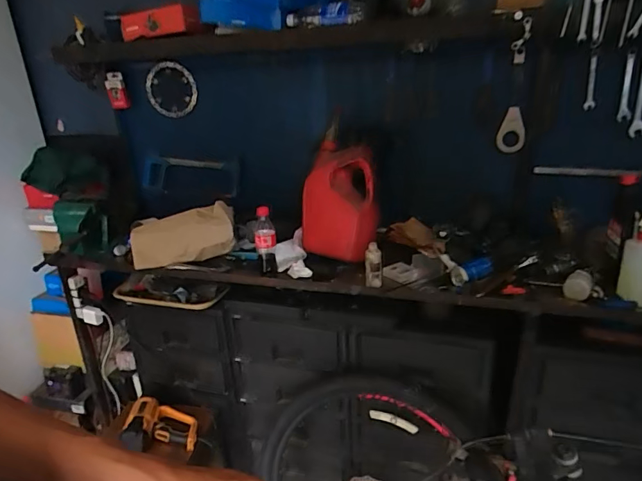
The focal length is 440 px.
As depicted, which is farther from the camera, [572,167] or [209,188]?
[209,188]

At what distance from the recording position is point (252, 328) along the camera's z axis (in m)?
1.25

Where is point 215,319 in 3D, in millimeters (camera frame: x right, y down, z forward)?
(-301, 226, 1265)

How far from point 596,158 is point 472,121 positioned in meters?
0.34

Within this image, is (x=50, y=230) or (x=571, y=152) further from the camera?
(x=50, y=230)

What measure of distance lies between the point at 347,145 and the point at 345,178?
11.7 cm

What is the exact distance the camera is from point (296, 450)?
1.35 metres

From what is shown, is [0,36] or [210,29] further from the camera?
[0,36]

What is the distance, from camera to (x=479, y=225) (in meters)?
1.26

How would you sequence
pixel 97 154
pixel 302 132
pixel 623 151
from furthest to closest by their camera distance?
pixel 97 154
pixel 302 132
pixel 623 151

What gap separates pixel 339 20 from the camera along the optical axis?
3.471 feet

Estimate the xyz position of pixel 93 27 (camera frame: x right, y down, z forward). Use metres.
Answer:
(-0.709, -0.663, 1.382)

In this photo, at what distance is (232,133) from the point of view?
1.47 m

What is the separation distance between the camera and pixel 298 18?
1066mm

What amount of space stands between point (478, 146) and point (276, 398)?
926 millimetres

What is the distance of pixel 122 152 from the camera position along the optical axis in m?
1.54

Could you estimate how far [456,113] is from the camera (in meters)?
1.20

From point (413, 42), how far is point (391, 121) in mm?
256

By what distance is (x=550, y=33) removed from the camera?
102.8 centimetres

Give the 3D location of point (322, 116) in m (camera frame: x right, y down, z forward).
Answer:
(0.005, -0.371, 1.327)

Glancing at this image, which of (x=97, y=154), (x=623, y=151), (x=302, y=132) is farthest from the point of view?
(x=97, y=154)

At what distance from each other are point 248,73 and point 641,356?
1220 mm

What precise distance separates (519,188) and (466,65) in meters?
0.38
